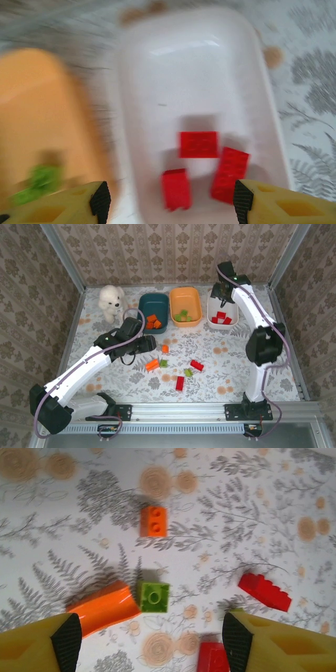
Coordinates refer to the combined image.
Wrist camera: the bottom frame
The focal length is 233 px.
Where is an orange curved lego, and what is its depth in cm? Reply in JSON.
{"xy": [103, 607], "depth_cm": 22.7}
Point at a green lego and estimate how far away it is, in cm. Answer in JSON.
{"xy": [154, 596], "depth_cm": 25.0}
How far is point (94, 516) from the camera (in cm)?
24.9
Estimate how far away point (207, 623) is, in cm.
29.4
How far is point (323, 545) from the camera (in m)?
0.375
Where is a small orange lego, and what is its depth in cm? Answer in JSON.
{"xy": [153, 521], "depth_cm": 24.2}
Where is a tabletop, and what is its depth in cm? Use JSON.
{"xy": [26, 526], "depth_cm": 22.6}
